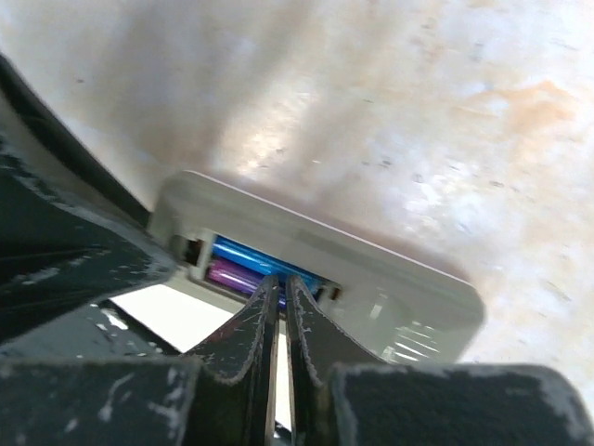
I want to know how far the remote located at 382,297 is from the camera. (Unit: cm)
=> 14.7 centimetres from the camera.
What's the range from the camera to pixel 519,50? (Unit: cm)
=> 13.4 centimetres, roughly.
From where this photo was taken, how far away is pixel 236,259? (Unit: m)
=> It's 0.150 metres away.
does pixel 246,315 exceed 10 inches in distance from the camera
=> Nope
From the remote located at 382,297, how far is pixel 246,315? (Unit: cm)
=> That's roughly 6.4 centimetres.
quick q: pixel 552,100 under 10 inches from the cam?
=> Yep
